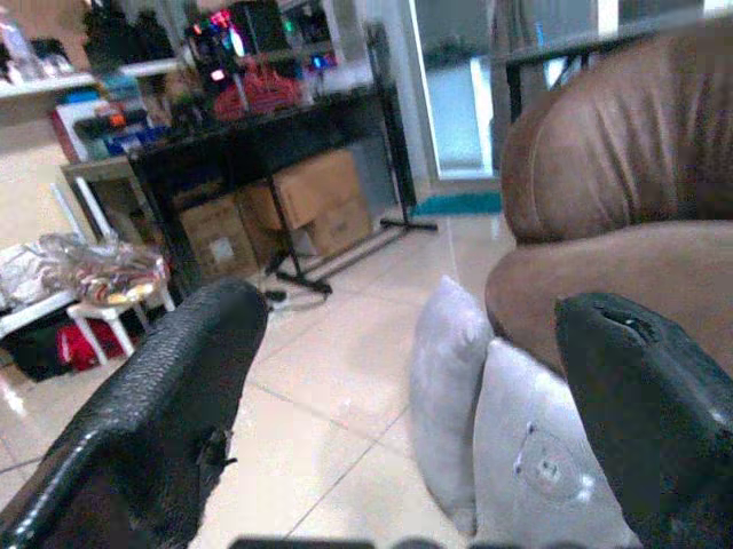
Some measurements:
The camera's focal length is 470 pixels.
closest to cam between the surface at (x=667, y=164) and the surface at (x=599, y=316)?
the surface at (x=599, y=316)
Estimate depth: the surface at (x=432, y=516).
83.0 cm
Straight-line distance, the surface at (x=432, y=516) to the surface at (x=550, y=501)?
40.4 cm
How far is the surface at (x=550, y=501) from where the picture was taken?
48.4 cm
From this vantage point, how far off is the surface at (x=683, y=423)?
6.2 cm
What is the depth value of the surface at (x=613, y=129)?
85.6 cm
